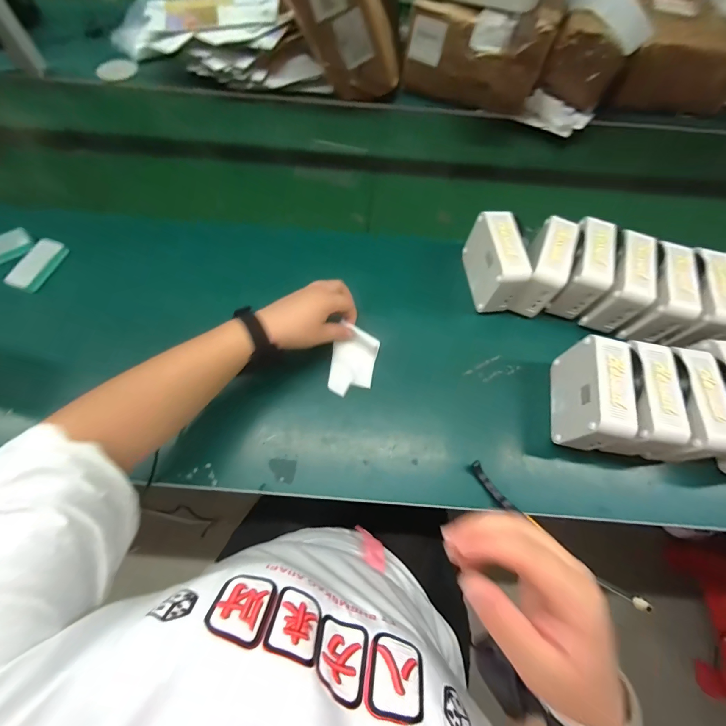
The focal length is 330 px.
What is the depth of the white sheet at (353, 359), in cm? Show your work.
Edge pixels: (357, 327), (342, 397)
Actual size ≈ 10.2 cm
Size in the image = √((357 - 342)² + (397 - 327)²) = 72 px
Distance from the camera = focal length · actual size / size in the image = 330 · 10.2 / 72 = 46.7 cm
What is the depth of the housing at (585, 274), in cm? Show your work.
Edge pixels: (608, 222), (570, 319)
Actual size ≈ 16.2 cm
Size in the image = √((608 - 570)² + (319 - 222)²) = 104 px
Distance from the camera = focal length · actual size / size in the image = 330 · 16.2 / 104 = 51.4 cm
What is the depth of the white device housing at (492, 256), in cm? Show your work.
Edge pixels: (481, 212), (507, 308)
Actual size ≈ 15.4 cm
Size in the image = √((507 - 481)² + (308 - 212)²) = 99 px
Distance from the camera = focal length · actual size / size in the image = 330 · 15.4 / 99 = 51.3 cm
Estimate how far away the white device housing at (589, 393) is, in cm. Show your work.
Edge pixels: (593, 335), (593, 450)
Actual size ≈ 15.0 cm
Size in the image = 450 - 335 = 115 px
Distance from the camera = focal length · actual size / size in the image = 330 · 15.0 / 115 = 43.0 cm
